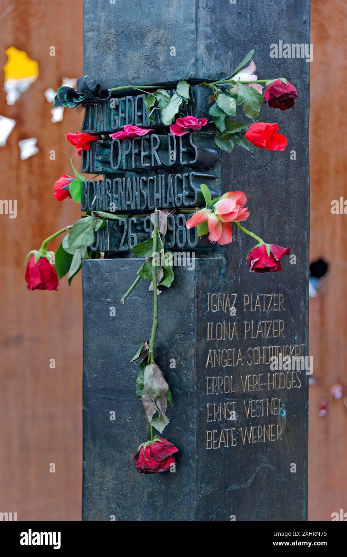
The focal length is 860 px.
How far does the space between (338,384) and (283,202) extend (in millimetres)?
1928

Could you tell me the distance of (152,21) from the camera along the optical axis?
2594mm

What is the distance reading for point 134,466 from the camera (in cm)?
260

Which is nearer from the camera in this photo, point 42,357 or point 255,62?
point 255,62

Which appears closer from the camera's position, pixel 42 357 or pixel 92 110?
pixel 92 110

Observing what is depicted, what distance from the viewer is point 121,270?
264cm

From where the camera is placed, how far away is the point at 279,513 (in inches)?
107

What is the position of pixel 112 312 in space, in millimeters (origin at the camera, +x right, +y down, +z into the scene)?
(-188, 105, 2672)

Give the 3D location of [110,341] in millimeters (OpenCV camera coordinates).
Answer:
(-197, 197, 2676)

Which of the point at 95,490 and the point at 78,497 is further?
the point at 78,497

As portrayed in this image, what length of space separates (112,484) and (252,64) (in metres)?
1.35

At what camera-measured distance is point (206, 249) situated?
2.53m

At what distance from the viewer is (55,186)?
9.33 ft

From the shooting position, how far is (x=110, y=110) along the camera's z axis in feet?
8.73

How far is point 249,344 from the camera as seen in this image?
2635 mm

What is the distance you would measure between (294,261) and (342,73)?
1969mm

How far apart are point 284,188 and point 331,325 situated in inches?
72.3

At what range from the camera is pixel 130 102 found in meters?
2.61

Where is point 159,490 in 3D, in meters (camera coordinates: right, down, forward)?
(-0.04, 0.63, 2.54)

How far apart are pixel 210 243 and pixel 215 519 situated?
81 cm

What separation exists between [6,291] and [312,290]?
155cm
